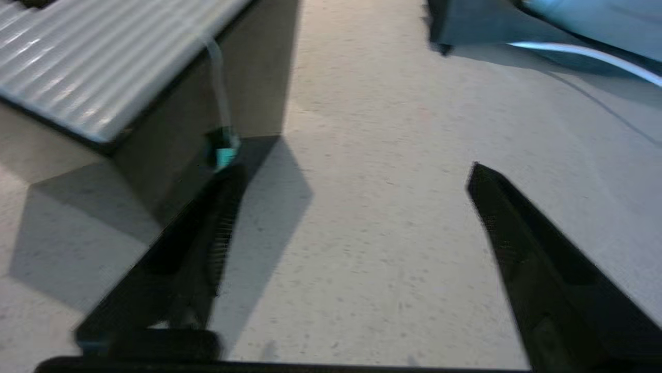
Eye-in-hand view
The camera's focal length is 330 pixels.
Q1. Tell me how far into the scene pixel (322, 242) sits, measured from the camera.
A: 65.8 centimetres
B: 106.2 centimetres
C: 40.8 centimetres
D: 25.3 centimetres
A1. D

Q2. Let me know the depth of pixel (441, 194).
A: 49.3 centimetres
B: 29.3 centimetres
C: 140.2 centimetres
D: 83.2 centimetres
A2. B

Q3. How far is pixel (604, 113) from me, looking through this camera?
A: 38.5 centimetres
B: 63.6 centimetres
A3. A

